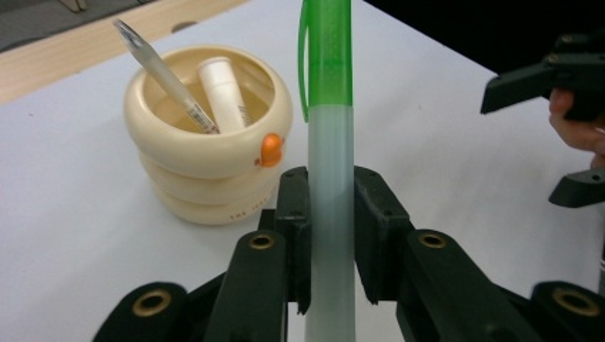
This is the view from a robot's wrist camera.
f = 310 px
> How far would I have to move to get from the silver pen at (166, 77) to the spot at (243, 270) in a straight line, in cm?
16.2
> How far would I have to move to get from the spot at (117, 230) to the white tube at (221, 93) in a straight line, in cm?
12.8
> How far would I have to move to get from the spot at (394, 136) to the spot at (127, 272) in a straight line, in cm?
27.3
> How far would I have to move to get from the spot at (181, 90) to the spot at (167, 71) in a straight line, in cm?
1.3
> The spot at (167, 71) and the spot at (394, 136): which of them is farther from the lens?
spot at (394, 136)
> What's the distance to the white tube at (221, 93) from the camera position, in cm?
20.8
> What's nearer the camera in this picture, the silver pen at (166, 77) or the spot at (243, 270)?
spot at (243, 270)
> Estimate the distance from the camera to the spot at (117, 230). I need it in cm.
22.7
